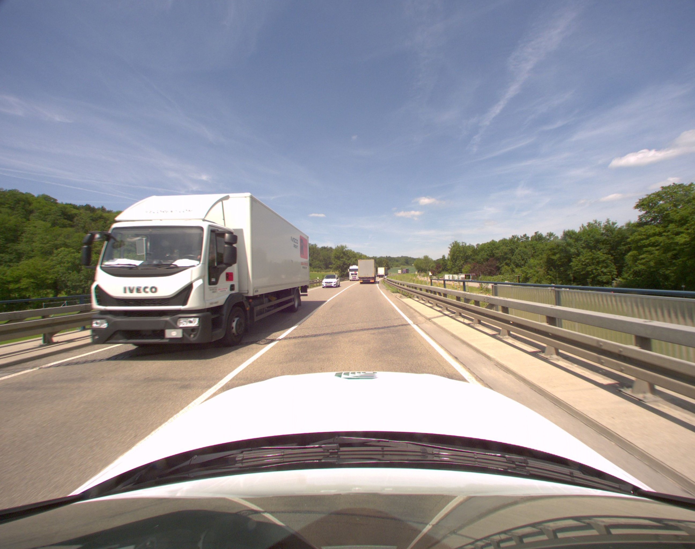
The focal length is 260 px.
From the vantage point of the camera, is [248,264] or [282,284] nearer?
[248,264]

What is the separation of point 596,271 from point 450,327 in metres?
62.8

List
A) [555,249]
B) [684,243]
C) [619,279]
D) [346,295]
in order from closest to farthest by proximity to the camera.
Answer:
1. [346,295]
2. [684,243]
3. [619,279]
4. [555,249]

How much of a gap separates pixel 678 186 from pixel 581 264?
19.2m

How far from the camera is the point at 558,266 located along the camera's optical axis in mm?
65013

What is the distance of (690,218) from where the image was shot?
3248 cm

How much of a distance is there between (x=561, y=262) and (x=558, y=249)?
4.86 m

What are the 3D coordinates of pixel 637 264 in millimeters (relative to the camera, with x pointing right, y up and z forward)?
(45584, 1238, 41522)

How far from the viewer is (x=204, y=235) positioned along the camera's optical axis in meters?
5.86

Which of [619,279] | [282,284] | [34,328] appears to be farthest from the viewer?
[619,279]

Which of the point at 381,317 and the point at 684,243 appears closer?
the point at 381,317

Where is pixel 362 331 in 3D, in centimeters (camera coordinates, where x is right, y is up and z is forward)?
(28, -155, 703)

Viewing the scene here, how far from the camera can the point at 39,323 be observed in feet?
18.1

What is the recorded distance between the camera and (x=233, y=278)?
20.0 ft

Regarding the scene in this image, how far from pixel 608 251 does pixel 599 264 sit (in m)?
3.26

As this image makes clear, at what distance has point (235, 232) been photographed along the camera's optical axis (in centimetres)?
720

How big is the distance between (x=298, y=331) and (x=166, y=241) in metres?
3.95

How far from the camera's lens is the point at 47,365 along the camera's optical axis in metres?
4.69

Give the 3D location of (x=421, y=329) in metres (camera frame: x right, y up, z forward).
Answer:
(1.91, -1.54, 7.22)

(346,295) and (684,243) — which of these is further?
(684,243)

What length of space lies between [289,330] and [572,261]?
78740mm

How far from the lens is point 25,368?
14.9 feet

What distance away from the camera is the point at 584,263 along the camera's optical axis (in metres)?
52.3
